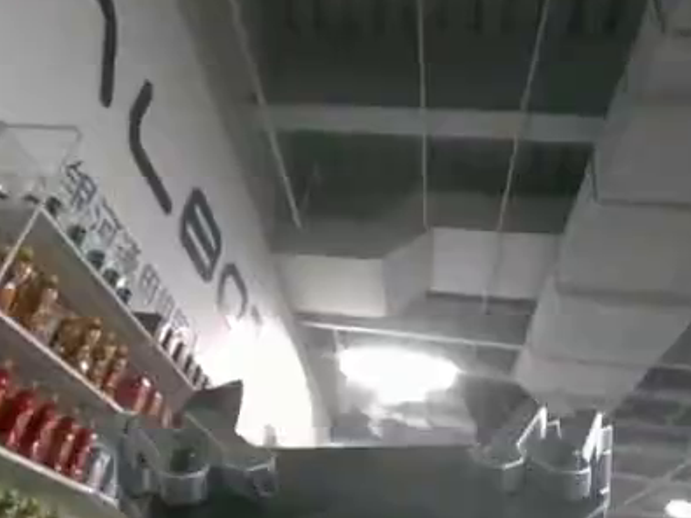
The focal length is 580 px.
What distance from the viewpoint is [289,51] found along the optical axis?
4.502m

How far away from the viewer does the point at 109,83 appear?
274.3 cm

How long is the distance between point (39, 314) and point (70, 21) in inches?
50.96

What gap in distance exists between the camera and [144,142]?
3119 millimetres

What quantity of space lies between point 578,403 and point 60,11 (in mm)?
6557

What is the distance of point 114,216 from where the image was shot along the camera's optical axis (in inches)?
114.76

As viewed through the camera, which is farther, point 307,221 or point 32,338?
point 307,221

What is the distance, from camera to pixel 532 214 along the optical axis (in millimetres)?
4984

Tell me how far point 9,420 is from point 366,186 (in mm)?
4226

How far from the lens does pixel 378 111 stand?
4.069 meters

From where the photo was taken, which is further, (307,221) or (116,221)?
(307,221)

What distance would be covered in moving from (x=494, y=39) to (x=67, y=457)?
3.607 meters

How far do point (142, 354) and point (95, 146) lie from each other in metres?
1.005

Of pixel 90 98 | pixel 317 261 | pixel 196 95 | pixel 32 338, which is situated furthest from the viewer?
pixel 317 261

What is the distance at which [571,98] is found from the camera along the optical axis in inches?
143.51

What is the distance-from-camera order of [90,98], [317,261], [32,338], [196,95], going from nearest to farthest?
[32,338], [90,98], [196,95], [317,261]

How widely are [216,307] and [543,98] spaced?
2.748m

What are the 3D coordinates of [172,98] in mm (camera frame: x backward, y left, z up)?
(-3385, 1024, 943)

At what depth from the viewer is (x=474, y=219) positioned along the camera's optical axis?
5109 mm

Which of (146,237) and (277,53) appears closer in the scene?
(146,237)

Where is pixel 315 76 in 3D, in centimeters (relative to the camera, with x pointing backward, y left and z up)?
(-431.7, 22.5, 136.2)

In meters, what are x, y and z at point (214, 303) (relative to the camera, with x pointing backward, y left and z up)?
(-4.401, 1.003, -0.340)

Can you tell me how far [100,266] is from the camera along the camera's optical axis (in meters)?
2.134
